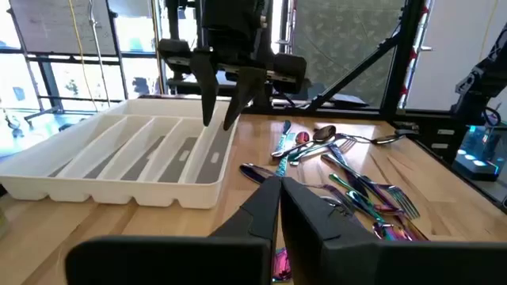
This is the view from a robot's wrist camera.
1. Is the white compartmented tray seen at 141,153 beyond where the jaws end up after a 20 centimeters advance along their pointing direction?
yes
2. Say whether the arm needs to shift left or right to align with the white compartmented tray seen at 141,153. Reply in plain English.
Aligning the TCP with the white compartmented tray seen at 141,153 requires a shift to the left.
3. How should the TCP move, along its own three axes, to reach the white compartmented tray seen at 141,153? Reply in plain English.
Measured from the fingertips in the gripper's frame, the white compartmented tray seen at 141,153 lies 22.8 centimeters to the left, 12.4 centimeters down and 35.3 centimeters forward.
